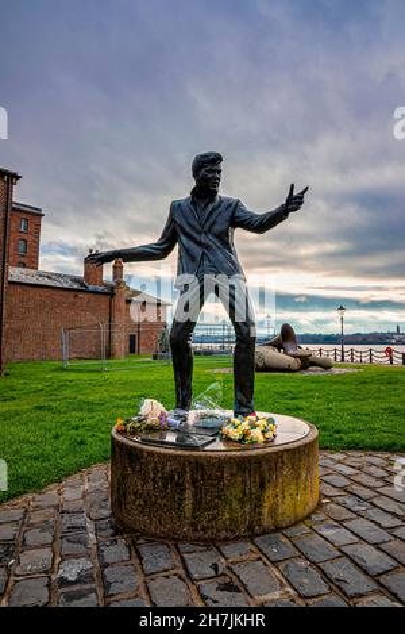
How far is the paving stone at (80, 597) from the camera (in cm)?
228.1
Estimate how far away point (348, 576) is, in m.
2.451
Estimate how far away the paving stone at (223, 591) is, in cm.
229.7
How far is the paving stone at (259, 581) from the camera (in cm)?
244.9
